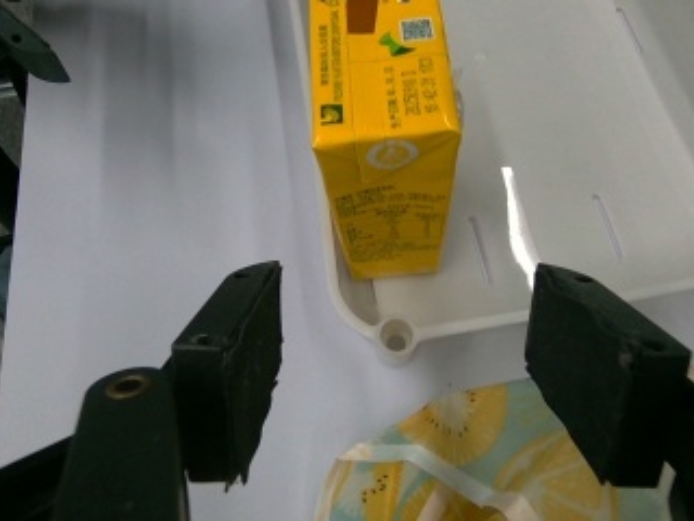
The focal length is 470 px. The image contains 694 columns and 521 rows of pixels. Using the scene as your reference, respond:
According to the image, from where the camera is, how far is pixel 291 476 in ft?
0.656

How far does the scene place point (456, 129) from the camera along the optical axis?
125mm

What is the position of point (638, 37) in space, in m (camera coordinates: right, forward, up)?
(0.168, 0.265, 0.128)

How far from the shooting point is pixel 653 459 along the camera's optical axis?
0.230 feet

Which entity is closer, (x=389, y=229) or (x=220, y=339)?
(x=220, y=339)

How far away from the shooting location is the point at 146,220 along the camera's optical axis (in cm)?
25.3

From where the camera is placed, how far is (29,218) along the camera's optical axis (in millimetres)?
259

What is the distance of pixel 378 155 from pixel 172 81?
20.7cm

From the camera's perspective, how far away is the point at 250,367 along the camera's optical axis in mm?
76

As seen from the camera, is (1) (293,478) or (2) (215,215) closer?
(1) (293,478)

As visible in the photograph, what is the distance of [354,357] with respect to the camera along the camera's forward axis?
0.709ft

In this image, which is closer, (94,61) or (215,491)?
(215,491)

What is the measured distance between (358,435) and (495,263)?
3.97 inches

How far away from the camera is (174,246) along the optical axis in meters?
0.246

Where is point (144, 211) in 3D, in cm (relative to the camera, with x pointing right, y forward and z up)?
(-10.8, 25.5, 2.6)

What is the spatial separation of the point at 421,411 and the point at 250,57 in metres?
0.229

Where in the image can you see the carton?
(384, 140)

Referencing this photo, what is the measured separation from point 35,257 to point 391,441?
20.6 centimetres
